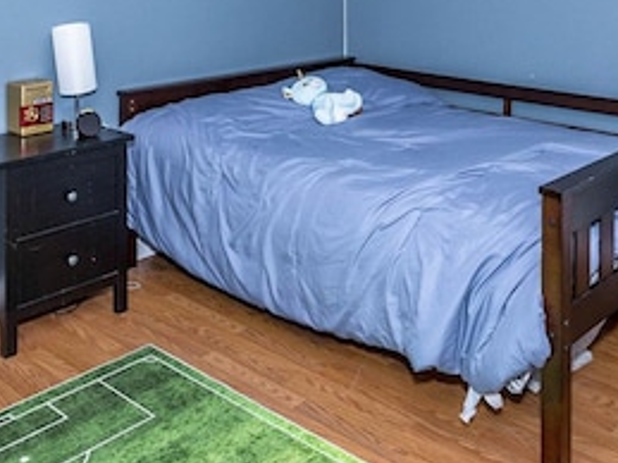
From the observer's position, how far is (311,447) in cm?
247

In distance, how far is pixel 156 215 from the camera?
11.3ft

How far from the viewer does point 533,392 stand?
9.11 ft

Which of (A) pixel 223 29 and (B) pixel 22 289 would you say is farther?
(A) pixel 223 29

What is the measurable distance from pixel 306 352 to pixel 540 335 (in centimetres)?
100

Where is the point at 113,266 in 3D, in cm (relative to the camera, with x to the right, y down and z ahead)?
(-73, 12, 328)

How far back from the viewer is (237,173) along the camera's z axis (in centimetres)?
310

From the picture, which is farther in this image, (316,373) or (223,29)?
(223,29)

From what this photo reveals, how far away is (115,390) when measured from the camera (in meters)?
2.79

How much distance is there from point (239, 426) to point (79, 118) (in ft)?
4.59

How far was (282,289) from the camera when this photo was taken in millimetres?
2950

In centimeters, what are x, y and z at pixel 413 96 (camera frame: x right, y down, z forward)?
(50, -64, 402)

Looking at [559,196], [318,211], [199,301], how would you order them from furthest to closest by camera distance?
1. [199,301]
2. [318,211]
3. [559,196]

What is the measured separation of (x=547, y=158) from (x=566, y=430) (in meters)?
1.08

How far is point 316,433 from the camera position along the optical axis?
255 centimetres

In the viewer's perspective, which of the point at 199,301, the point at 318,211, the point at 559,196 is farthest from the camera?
the point at 199,301

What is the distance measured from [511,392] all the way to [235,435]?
31.4 inches

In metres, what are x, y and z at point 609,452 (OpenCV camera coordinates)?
(0.82, 0.59, 2.45)

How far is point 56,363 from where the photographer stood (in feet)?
9.78

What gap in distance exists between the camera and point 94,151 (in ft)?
10.2

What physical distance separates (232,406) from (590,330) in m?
1.06

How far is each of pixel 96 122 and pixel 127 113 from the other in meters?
0.34
